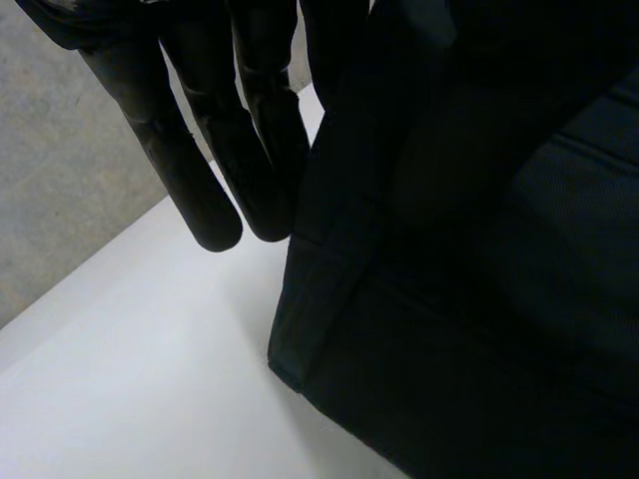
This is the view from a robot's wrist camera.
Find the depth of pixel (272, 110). Approximately 13.7 cm
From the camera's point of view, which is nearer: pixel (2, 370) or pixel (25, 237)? Pixel (2, 370)
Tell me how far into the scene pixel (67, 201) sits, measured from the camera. Approximately 49.3 cm
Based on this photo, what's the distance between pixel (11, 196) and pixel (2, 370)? Approximately 20.2 cm
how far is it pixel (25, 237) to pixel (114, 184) Approximately 12.4 cm
